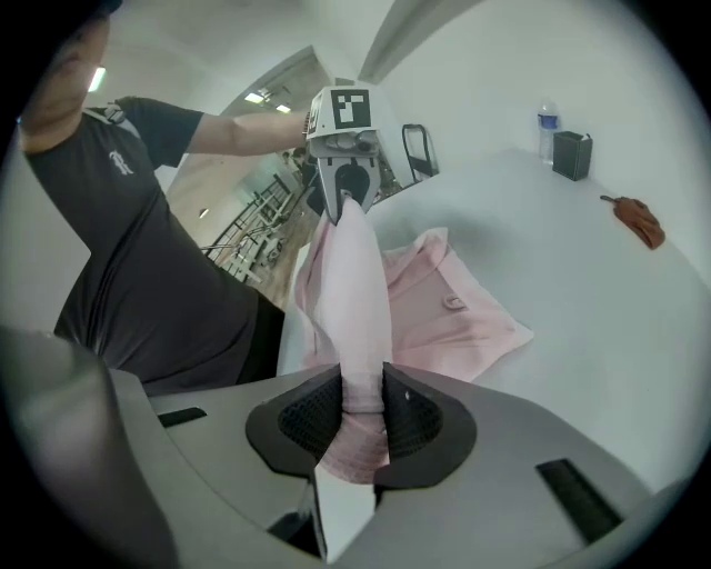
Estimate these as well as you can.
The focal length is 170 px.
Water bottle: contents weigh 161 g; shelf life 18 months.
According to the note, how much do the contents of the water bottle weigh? The contents of the water bottle weigh 161 g.
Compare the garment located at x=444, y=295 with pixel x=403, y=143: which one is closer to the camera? the garment located at x=444, y=295
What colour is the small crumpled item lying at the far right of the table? It is brown.
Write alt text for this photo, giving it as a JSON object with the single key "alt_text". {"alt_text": "Fisheye view of two grippers holding a pink piece of fabric over a white table, with a person in a dark T-shirt standing at the left."}
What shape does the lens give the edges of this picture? The picture has dark, rounded corners, as from a fisheye lens.
